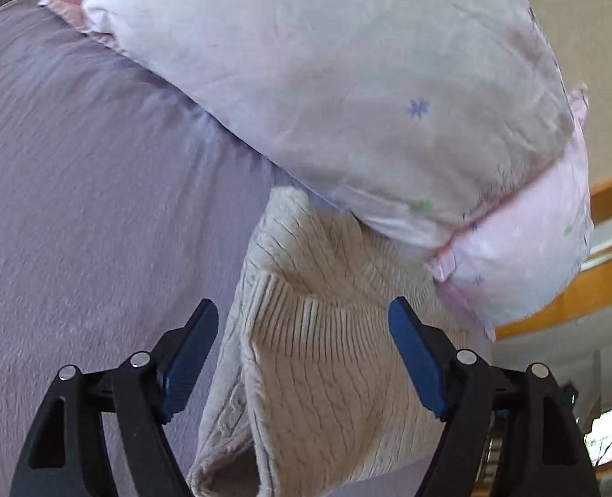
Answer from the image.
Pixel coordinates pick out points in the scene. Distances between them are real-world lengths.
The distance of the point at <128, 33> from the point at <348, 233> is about twenty-seven centimetres.
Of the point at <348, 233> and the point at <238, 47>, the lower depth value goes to the point at <238, 47>.
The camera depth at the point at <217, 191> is twenty centimetres.
